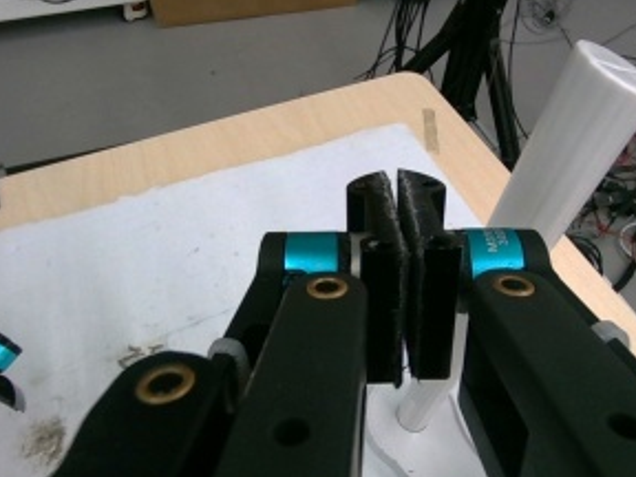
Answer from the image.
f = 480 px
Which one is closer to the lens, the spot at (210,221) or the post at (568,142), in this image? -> The post at (568,142), it seems.
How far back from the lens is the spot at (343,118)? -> It's roughly 48.9 centimetres from the lens.
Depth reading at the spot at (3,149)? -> Approximately 134.7 centimetres.
